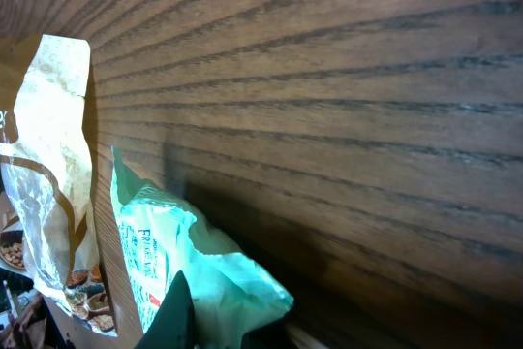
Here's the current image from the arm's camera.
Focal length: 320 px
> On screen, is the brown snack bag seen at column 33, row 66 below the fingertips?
No.
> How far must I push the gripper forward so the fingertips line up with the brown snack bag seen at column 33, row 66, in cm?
About 10.7 cm along the axis.
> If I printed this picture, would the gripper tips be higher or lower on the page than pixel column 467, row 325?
In the picture, the gripper tips appear higher than pixel column 467, row 325.
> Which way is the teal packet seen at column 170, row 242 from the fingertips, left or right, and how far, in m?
Roughly 0.016 m left.
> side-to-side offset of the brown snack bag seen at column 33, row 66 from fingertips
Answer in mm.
Maybe 107 mm left.
